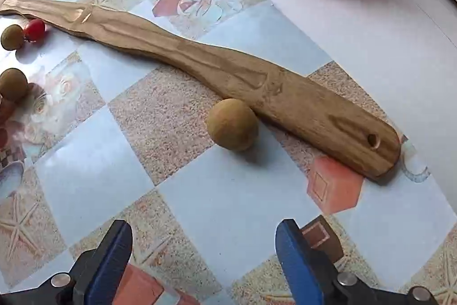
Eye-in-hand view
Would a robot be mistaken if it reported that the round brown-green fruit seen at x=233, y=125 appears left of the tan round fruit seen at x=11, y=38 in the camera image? Yes.
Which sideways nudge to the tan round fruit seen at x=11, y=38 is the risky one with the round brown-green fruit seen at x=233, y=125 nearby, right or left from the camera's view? Right.
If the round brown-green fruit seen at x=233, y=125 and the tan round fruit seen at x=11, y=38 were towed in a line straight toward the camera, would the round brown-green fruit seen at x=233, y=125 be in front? Yes.
